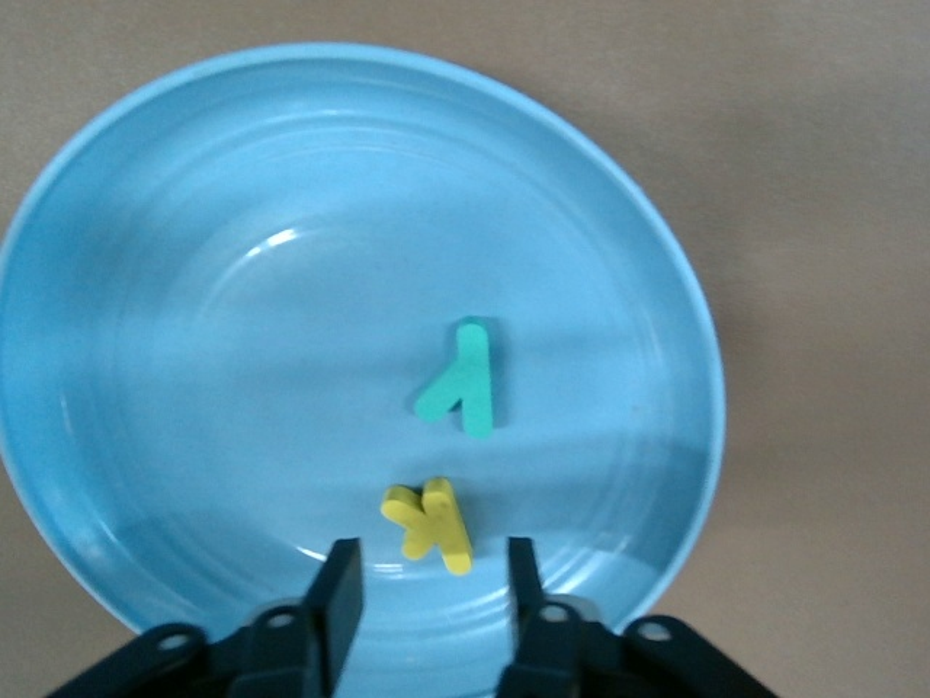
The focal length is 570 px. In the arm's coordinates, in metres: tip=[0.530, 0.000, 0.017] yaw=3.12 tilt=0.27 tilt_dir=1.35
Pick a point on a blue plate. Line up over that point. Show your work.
Blue plate: at (146, 290)
Where the gripper would land: (439, 538)
Error right in the image ≈ -0.079 m
Error up in the image ≈ 0.080 m
Image right, in the arm's axes = (cos(yaw), sin(yaw)) = (cos(3.12), sin(3.12)) = (-1.000, 0.022)
Image up, in the arm's axes = (-sin(yaw), cos(yaw)) = (-0.022, -1.000)
Move = error right · image right + error up · image up = -0.079 · (-1.000, 0.022) + 0.080 · (-0.022, -1.000) = (0.077, -0.082) m
New position = tip + move = (0.530, 0.000) + (0.077, -0.082) = (0.607, -0.082) m
Distance to move = √(0.077² + (-0.082)²) = 0.112 m
Lined up already (within 0.02 m)? 0.112 ≥ 0.02, so no
